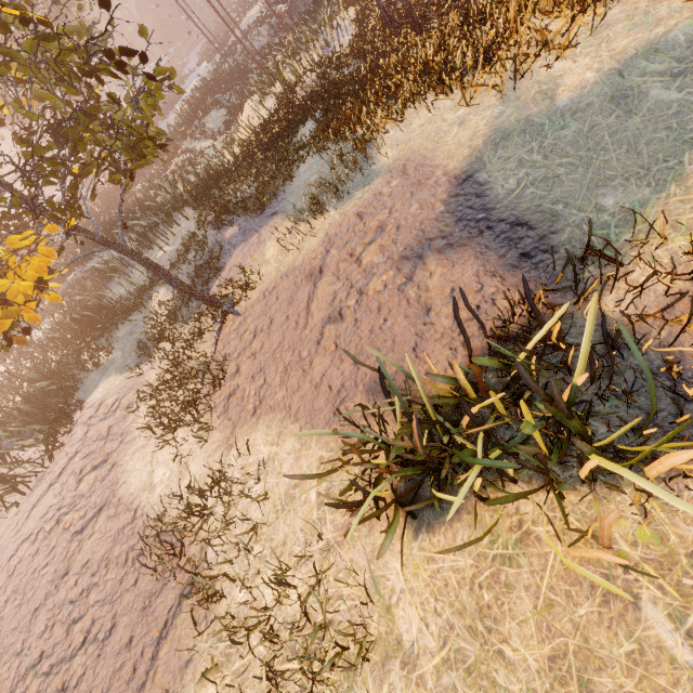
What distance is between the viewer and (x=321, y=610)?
11.6 ft

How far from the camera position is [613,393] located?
9.48 ft

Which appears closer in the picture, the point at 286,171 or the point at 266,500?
the point at 266,500

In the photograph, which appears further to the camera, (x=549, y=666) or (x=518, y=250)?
(x=518, y=250)

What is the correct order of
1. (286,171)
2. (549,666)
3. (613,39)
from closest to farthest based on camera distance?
(549,666)
(613,39)
(286,171)

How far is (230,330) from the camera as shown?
7.41 metres

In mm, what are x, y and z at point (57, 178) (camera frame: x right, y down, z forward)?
(-3186, -1859, 3826)

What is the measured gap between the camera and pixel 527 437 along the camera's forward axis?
109 inches

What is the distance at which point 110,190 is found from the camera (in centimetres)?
2748

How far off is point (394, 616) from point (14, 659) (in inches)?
233

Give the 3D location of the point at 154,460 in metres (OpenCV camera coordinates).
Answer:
(-3.59, 2.13, 6.47)

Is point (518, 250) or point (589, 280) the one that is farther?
point (518, 250)

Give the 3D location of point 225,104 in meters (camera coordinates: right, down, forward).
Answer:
(-8.72, -17.47, 25.02)

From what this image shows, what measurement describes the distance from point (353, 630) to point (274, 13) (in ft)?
78.4

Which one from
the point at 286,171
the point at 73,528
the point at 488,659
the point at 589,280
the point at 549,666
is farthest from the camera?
the point at 286,171

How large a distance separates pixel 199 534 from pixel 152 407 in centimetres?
339

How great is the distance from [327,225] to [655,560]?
6.46m

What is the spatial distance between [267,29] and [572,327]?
36973 mm

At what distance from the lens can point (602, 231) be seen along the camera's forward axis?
11.6 ft

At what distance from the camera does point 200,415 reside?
613 centimetres

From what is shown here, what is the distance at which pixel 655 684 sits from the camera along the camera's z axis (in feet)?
6.97

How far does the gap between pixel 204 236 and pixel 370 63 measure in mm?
8455

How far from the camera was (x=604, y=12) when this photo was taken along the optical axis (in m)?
4.83
